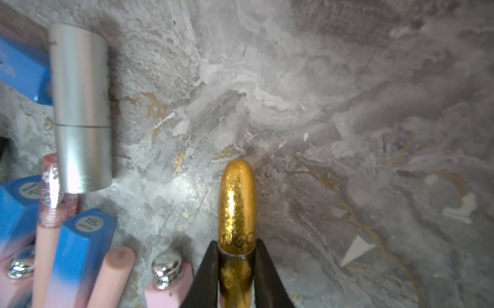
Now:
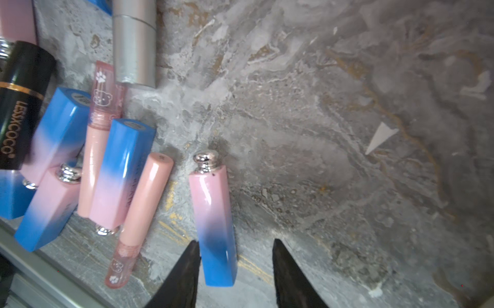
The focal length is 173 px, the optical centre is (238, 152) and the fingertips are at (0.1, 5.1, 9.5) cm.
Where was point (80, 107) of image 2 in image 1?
[27, 205]
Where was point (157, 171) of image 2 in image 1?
[113, 279]
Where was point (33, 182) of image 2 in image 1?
out of view
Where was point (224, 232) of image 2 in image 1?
out of view
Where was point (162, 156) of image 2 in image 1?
[123, 251]
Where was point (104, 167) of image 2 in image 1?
[54, 275]
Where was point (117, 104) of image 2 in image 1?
[71, 197]
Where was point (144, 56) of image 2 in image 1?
[94, 160]
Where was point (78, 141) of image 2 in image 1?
[31, 231]
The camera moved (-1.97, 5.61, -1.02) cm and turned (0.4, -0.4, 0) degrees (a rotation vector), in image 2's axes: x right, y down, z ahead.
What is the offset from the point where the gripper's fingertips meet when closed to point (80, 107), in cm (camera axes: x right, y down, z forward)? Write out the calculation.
Same point in image 1: (27, 205)
Lens distortion: small
Corrected for the turn = (27, 205) rotated by (-0.4, 0.4, 0) degrees = (30, 206)
Disparity in y = 206 - 107 = 99 px
Pixels from centre = 206 - 152 = 54 px
Depth = (focal length * move down - pixels from centre * move ahead) / disparity = (173 * 5.61 - 54 * (-1.02)) / 99 = (970.53 - (-55.08)) / 99 = 1025.61 / 99 = 10.4 cm
Right of the camera: about -9.5 cm
Down from the camera: about -2.5 cm
Offset = (right, down, depth) - fingertips = (-9.5, -2.5, 10.4) - (0.1, 5.1, 9.5) = (-9.6, -7.6, 0.9) cm
Between the fingers? no
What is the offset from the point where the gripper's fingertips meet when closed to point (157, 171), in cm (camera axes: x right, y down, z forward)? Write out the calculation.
Same point in image 1: (113, 279)
Lens distortion: small
Corrected for the turn = (113, 279) rotated by (-0.4, 0.4, 0) degrees = (114, 280)
Disparity in y = 280 - 171 = 109 px
Pixels from centre = 280 - 152 = 128 px
Depth = (focal length * move down - pixels from centre * move ahead) / disparity = (173 * 5.61 - 128 * (-1.02)) / 109 = (970.53 - (-130.56)) / 109 = 1101.09 / 109 = 10.1 cm
Right of the camera = (x - centre x) * depth / focal length = (157 - 238) * 10.1 / 173 = -4.7 cm
Down from the camera = (y - centre y) * depth / focal length = (171 - 152) * 10.1 / 173 = 1.1 cm
Offset = (right, down, depth) - fingertips = (-4.7, 1.1, 10.1) - (0.1, 5.1, 9.5) = (-4.8, -4.0, 0.6) cm
Between the fingers? no
